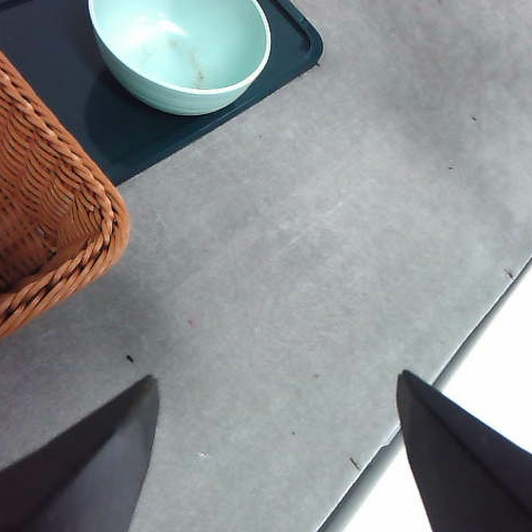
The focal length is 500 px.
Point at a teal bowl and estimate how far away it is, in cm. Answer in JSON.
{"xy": [186, 55], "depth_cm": 39.3}
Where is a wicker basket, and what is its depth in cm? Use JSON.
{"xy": [51, 216], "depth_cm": 29.4}
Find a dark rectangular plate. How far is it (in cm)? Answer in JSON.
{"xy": [45, 36], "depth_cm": 36.0}
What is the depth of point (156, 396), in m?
0.122
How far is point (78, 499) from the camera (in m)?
0.083
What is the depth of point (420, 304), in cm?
39.1
